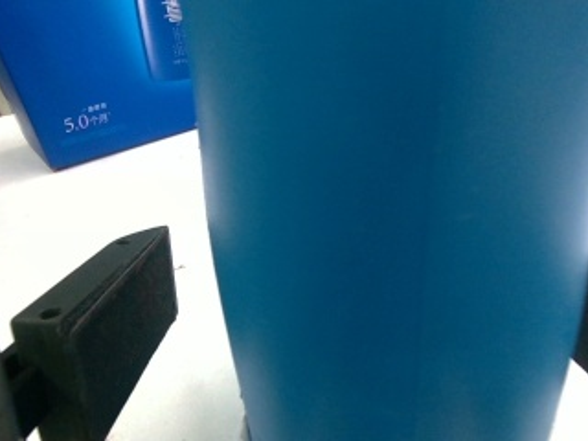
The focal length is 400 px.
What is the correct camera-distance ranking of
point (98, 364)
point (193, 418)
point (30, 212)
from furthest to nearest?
point (30, 212)
point (193, 418)
point (98, 364)

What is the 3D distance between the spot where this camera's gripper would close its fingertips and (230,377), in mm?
66

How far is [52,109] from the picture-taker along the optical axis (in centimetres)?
29.5

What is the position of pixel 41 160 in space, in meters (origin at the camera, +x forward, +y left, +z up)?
(0.340, 0.208, 0.050)

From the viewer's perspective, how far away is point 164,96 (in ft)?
1.119

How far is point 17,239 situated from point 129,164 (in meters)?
0.101

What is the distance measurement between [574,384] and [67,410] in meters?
0.136

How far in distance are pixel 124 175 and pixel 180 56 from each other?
116 millimetres

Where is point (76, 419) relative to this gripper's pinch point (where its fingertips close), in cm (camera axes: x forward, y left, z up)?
(-4.9, 4.8, -2.4)

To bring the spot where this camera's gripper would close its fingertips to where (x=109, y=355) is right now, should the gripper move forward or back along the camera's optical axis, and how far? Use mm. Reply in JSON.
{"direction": "back", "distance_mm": 43}

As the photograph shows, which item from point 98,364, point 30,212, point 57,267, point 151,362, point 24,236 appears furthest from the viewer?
point 30,212

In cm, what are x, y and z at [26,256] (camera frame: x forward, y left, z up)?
(21.7, 14.1, -1.9)

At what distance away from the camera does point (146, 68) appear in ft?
1.063

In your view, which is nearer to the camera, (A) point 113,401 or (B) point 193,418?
(A) point 113,401

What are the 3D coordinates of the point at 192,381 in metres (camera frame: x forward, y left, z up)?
(0.140, 0.035, -0.056)

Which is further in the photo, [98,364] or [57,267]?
[57,267]

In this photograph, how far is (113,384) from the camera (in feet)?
0.230

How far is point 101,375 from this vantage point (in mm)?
67

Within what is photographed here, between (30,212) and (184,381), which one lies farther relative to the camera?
(30,212)

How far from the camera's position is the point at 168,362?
0.147 metres

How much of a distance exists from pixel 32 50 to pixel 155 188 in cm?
12.4

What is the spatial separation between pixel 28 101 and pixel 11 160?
87 millimetres

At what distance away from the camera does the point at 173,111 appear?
351mm

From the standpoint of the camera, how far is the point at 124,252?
0.081 meters

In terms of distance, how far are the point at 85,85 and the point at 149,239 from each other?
0.269 meters

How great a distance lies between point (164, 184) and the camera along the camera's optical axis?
0.277 m

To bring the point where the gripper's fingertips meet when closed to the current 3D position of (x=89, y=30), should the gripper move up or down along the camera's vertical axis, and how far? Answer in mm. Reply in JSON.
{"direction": "up", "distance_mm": 142}
